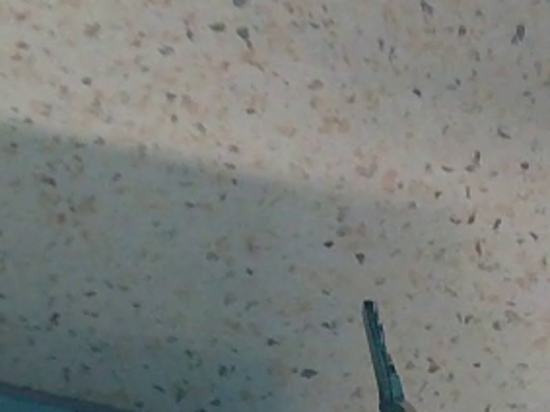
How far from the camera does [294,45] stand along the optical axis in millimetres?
195

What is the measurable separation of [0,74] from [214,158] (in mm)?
59

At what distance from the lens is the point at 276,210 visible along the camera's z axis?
194mm

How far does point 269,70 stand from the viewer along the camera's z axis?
0.195m

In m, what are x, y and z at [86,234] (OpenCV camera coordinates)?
(-0.046, 0.007, 0.201)

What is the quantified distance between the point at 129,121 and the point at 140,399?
6.9cm

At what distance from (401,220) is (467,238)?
0.017m

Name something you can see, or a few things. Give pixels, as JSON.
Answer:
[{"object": "key", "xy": [383, 366]}]

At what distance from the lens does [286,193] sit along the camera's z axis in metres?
0.194

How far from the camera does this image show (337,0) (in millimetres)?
193

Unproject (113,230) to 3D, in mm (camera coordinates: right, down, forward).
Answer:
(-39, 6, 200)

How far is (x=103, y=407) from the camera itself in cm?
19.8

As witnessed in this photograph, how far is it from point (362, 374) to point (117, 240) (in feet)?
0.229

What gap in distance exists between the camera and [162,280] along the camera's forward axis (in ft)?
0.649

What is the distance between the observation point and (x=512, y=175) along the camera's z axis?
18.5 centimetres
